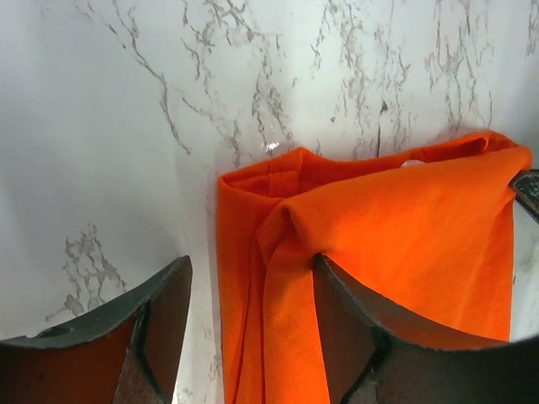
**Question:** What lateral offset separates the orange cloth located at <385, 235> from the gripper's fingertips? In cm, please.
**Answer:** right 6.7

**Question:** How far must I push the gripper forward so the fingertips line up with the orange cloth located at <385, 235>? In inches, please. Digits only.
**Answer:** 1.0

